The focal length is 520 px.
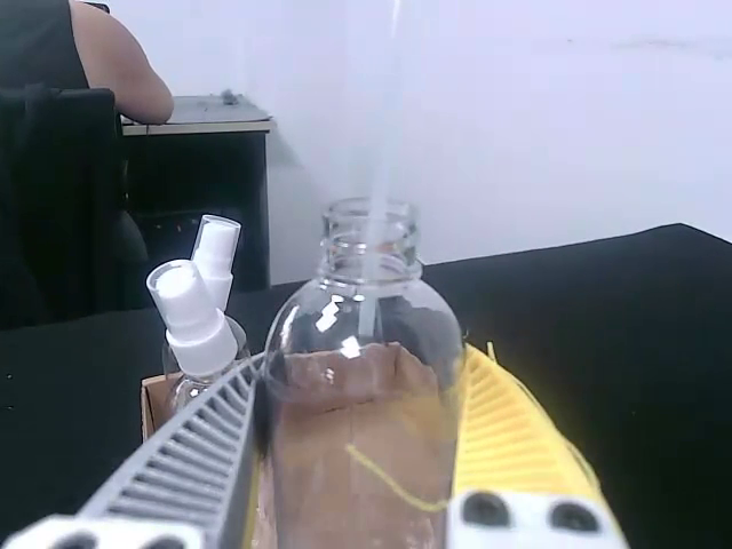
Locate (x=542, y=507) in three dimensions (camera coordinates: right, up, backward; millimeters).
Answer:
(28, -35, -76)

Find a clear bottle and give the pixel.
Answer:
(364, 343)

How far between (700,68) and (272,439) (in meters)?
0.753

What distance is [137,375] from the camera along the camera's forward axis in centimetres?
37.1

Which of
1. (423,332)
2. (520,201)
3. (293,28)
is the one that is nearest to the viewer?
(423,332)

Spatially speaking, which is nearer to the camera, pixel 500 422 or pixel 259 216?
pixel 500 422

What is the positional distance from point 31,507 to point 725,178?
76.2 cm

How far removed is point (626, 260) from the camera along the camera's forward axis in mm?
618

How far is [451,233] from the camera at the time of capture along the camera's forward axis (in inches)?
46.12

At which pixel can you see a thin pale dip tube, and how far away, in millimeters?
(387, 140), 1378 millimeters

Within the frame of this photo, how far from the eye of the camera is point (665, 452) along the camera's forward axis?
33.4cm

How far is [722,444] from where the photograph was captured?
34.1cm

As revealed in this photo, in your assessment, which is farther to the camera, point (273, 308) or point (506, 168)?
point (506, 168)

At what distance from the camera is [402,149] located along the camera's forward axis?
131.3 centimetres

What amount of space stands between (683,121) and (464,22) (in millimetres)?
514

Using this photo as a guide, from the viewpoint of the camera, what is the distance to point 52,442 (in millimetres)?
308

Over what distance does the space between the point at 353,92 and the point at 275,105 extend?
29.9 cm

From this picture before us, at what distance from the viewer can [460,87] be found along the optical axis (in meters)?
1.074

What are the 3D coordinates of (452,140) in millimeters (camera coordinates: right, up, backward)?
(215, 275, -1121)

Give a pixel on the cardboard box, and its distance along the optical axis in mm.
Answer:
[151, 395], 283 mm
